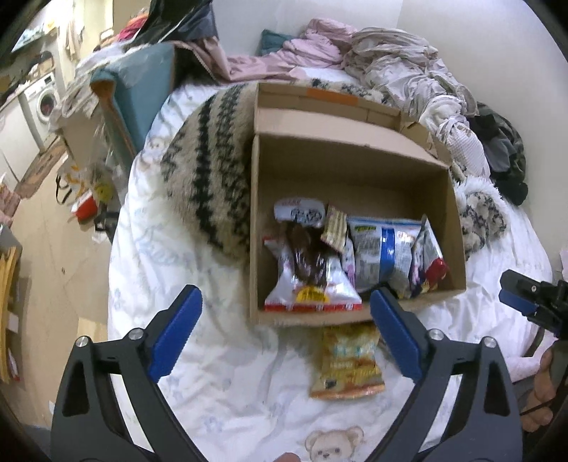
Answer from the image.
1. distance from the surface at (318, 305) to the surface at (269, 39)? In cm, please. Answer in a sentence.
The surface at (269, 39) lies at a distance from the surface at (318, 305) of about 155.7 cm.
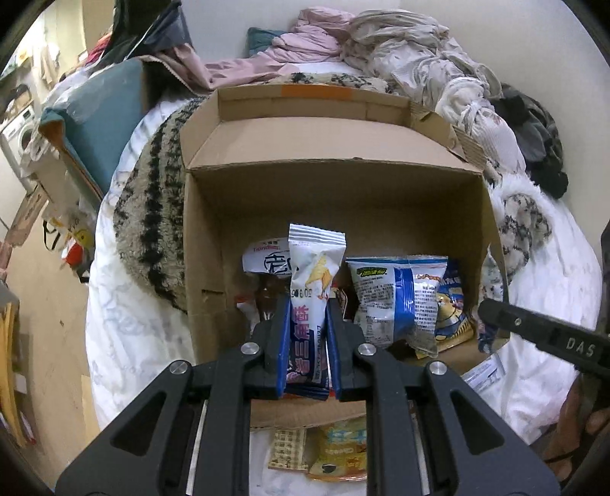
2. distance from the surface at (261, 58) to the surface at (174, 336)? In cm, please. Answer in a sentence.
The surface at (174, 336) lies at a distance from the surface at (261, 58) of about 122.0 cm.
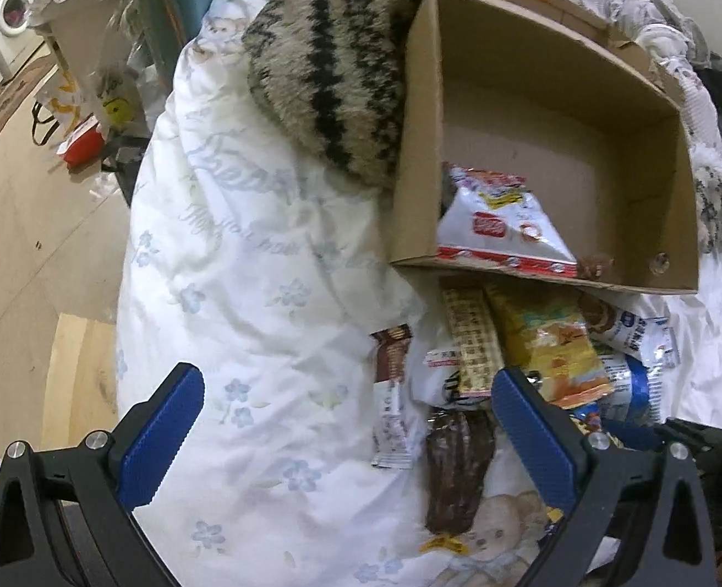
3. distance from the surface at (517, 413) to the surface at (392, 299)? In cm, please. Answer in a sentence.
The surface at (392, 299) lies at a distance from the surface at (517, 413) of about 14.9 cm.
